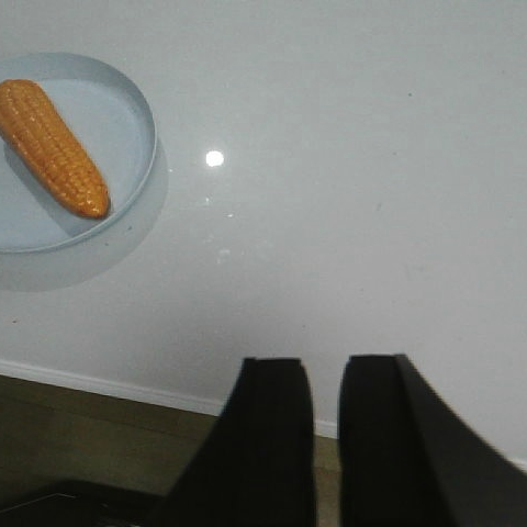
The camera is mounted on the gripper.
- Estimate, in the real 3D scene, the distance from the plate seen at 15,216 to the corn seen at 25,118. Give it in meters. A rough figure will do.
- roughly 0.08 m
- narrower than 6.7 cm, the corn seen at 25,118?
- yes
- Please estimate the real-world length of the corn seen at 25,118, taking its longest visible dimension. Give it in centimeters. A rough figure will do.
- roughly 13 cm
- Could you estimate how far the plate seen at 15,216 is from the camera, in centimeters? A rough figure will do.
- roughly 42 cm
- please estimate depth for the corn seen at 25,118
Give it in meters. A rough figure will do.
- roughly 0.41 m
